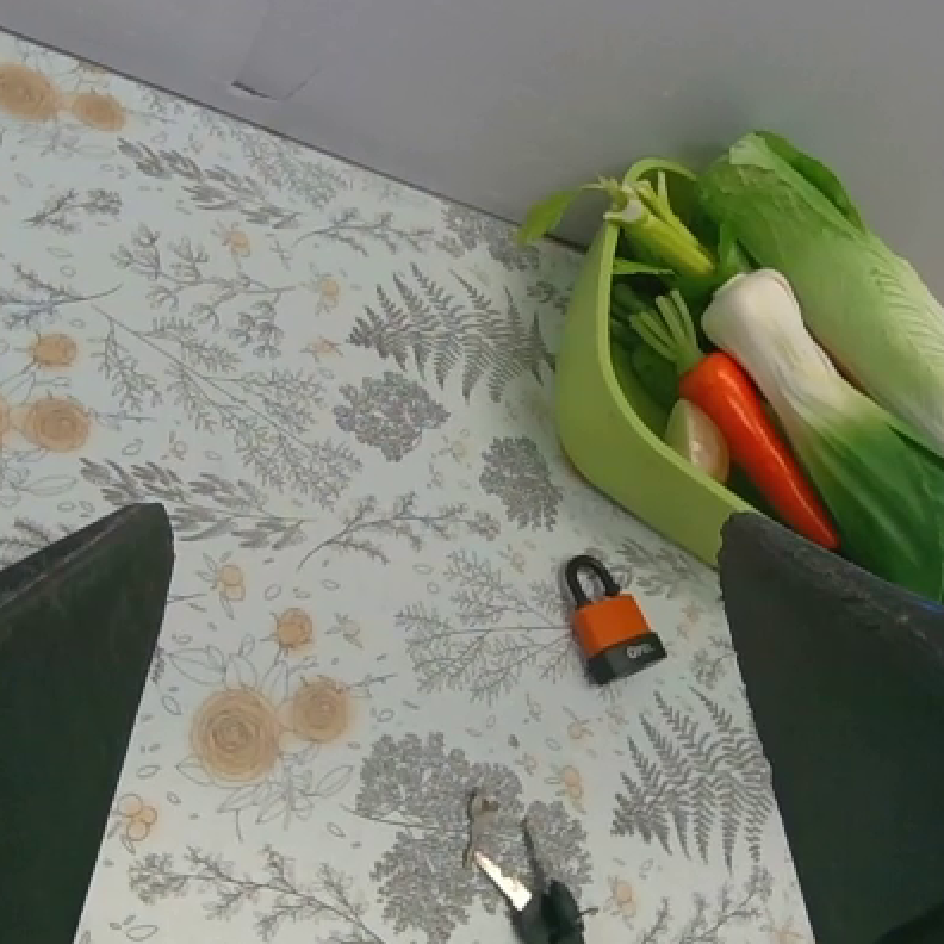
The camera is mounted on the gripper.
Query: If each object's y is its pixel distance from the top edge of the image, which is nearer zero, the orange padlock or the short silver blade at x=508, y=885?
[A] the short silver blade
[B] the orange padlock
Result: B
Query: When a scanner sweeps this picture from top to bottom, does it reach the short silver blade later than the orange padlock?
[A] no
[B] yes
Result: B
Query: Would the test x > width / 2 evaluate to true for the orange padlock?
[A] yes
[B] no
Result: A
